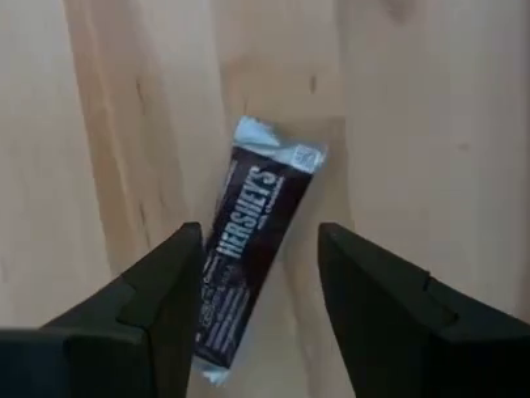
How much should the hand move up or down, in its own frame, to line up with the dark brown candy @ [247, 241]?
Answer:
14 mm down
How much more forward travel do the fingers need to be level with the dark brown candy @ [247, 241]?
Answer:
23 mm
